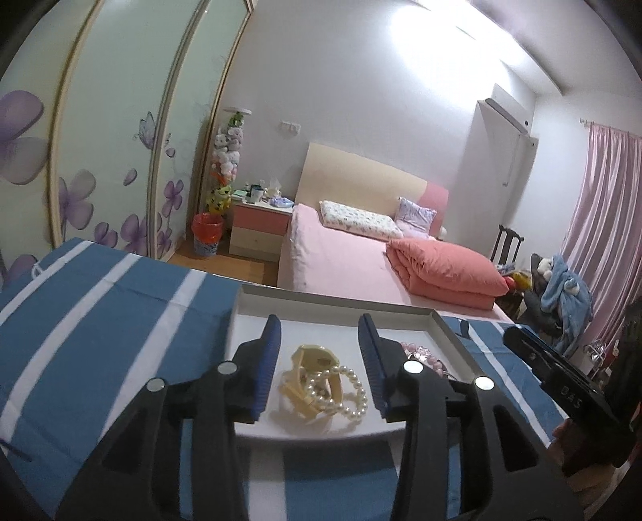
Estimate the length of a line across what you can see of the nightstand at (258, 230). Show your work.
Real size: about 45.5 cm
Endpoints: (254, 258), (264, 202)
Size in the image = sqrt((264 - 254)^2 + (258 - 202)^2) = 57 px
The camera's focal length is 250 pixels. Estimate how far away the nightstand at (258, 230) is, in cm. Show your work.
Distance = focal length * real size / size in the image = 250 * 45.5 / 57 = 199.6 cm
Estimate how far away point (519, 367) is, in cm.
33.4
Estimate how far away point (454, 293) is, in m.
1.19
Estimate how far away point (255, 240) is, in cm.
189.4
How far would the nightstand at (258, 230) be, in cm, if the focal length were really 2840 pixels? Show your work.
Distance = focal length * real size / size in the image = 2840 * 45.5 / 57 = 2267.0 cm
